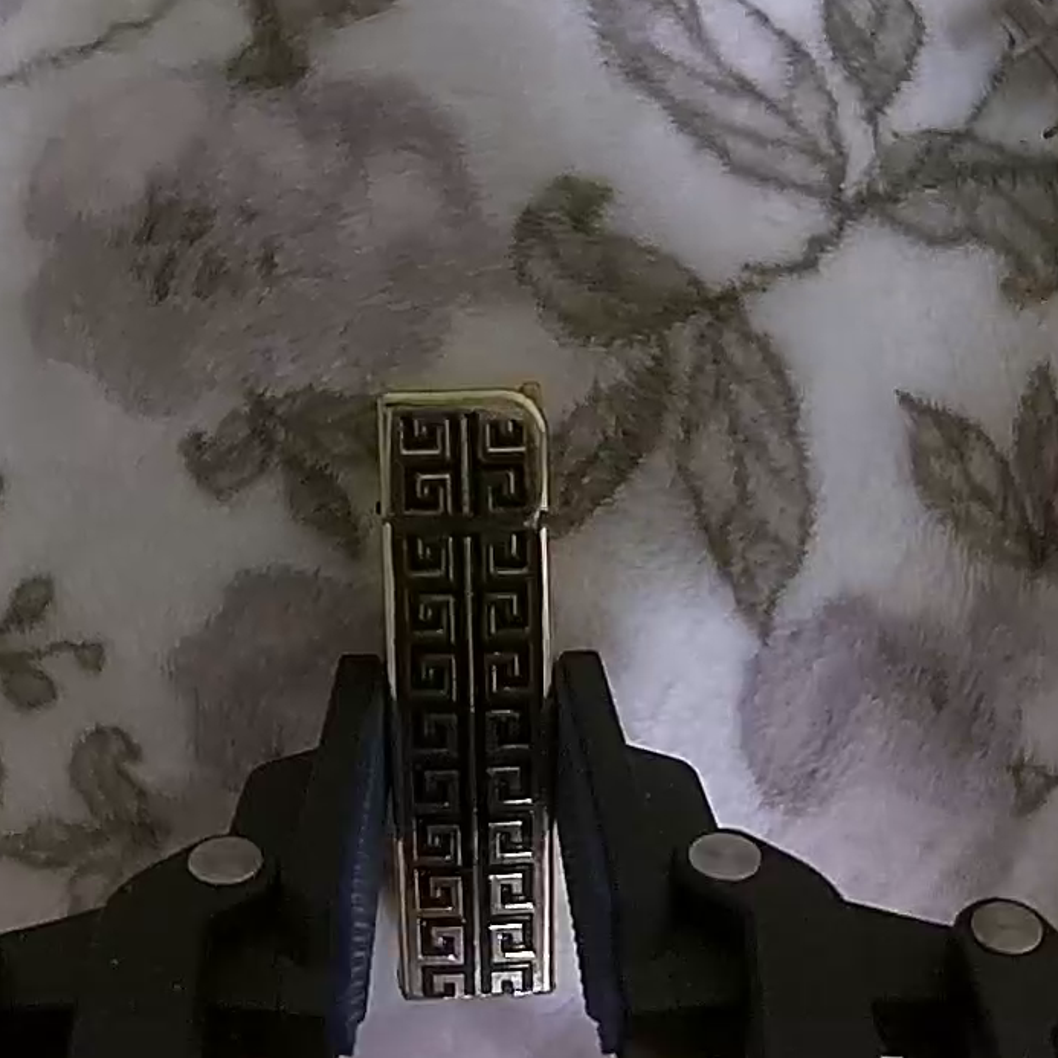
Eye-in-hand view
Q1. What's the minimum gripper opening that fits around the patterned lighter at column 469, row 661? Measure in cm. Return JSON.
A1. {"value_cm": 1.9}

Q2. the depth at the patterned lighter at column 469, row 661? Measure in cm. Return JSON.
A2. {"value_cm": 10.9}

